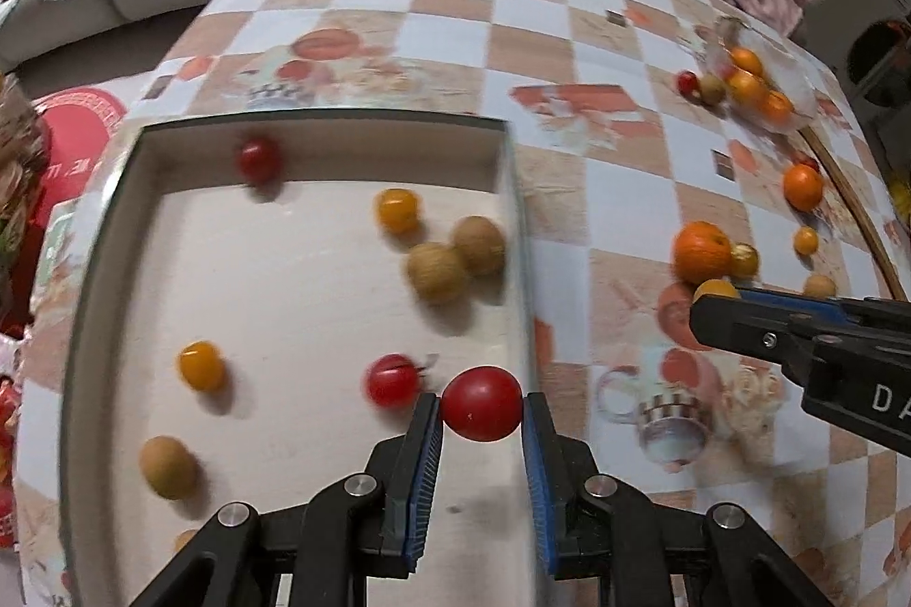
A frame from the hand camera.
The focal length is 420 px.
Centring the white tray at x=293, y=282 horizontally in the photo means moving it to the right.
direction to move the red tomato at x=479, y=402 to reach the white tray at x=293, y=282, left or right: left
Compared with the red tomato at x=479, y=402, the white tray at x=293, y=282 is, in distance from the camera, farther.
